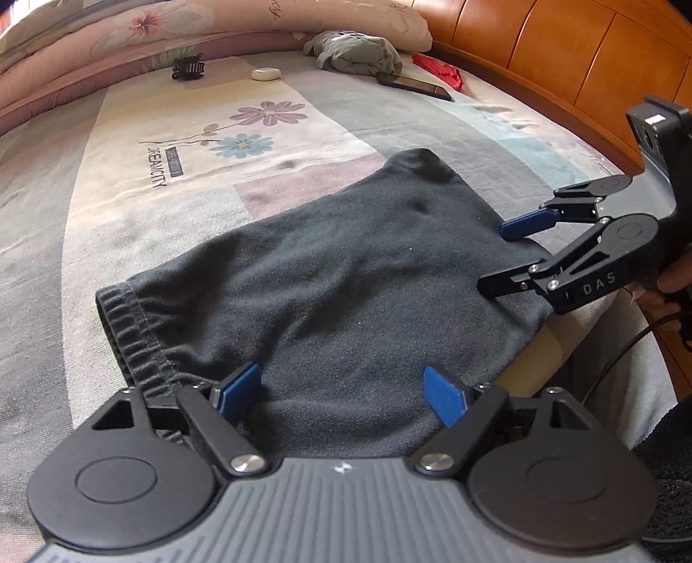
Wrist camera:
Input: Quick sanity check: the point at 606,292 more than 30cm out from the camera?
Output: No.
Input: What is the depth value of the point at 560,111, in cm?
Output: Approx. 66.0cm.
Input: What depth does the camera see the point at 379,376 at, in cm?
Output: Approx. 16.1cm.
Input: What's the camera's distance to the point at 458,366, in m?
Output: Approx. 0.170m.
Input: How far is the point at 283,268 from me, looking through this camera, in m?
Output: Approx. 0.193m.
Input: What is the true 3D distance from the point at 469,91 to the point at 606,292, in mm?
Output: Approx. 744mm.
